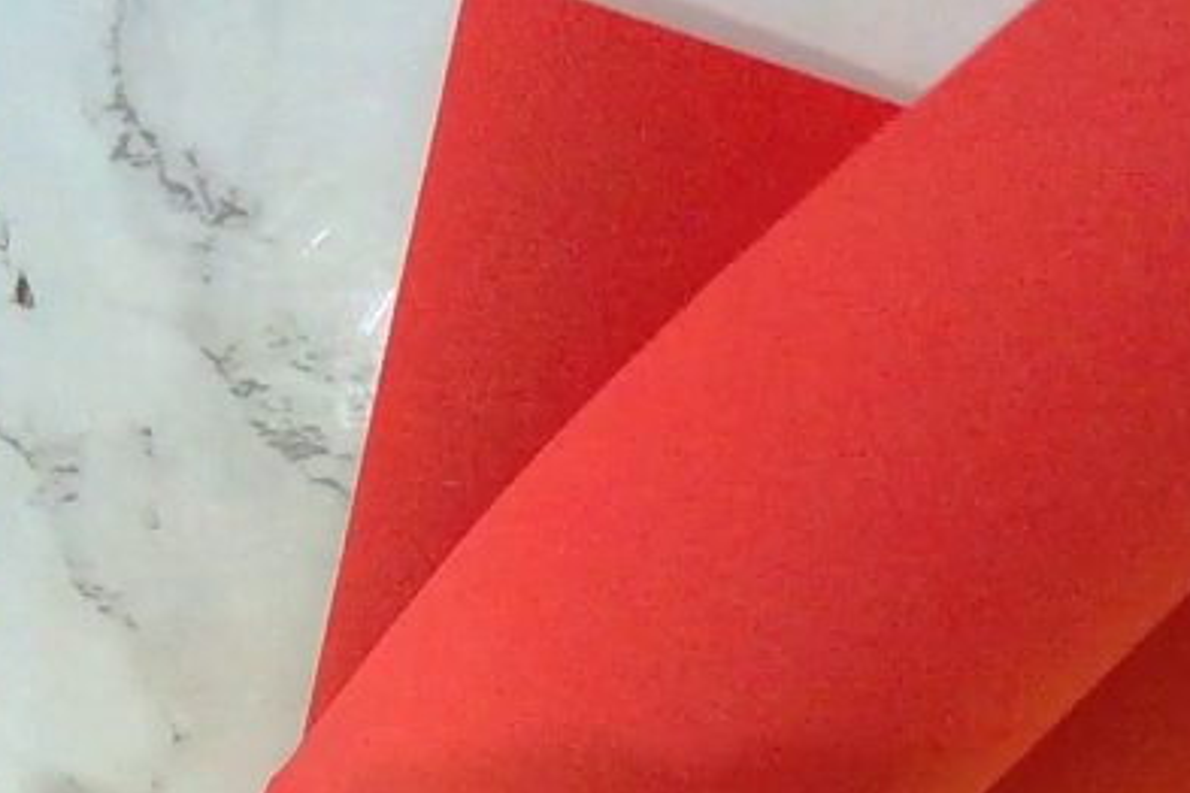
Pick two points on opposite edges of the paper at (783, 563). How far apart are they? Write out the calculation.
Actual size ≈ 4.2 cm
Opposite edges: (528, 298), (994, 782)
Apparent size = √((994 - 528)² + (782 - 298)²) = 672 px
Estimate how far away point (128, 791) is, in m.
0.10
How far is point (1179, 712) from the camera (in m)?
0.07
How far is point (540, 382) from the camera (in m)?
0.08
